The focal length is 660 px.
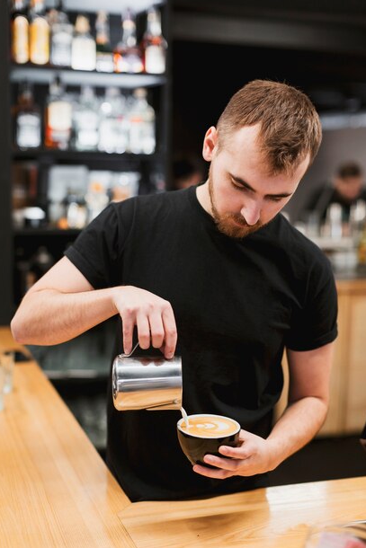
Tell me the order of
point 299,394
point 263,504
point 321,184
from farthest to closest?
point 321,184, point 299,394, point 263,504

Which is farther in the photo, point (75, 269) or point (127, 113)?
point (127, 113)

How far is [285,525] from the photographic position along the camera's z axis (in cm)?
129

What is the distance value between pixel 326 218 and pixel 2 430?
4296mm

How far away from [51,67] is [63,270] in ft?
6.81

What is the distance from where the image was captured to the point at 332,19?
4.38m

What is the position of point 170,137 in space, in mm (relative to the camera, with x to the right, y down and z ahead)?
(-69, -749, 3590)

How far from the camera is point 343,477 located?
11.4ft

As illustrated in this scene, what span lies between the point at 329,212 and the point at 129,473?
15.3 ft

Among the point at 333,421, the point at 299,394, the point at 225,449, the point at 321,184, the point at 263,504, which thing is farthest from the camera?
the point at 321,184

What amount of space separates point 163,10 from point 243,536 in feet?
9.55

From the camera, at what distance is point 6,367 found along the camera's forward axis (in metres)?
2.10

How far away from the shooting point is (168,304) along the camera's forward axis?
1.24 meters

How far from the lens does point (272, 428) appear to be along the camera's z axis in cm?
169

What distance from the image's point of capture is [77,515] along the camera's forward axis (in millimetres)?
1319

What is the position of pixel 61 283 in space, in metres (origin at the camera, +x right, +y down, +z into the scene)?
(-0.27, 0.02, 1.48)

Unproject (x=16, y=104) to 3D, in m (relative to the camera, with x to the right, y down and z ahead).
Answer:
(-0.87, -0.89, 3.44)

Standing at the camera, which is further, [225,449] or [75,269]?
[75,269]

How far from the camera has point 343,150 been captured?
9.48 meters

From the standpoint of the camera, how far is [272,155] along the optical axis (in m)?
1.29

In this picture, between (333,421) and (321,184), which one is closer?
(333,421)

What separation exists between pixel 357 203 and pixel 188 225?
5142 millimetres

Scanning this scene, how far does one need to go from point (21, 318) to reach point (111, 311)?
242 mm
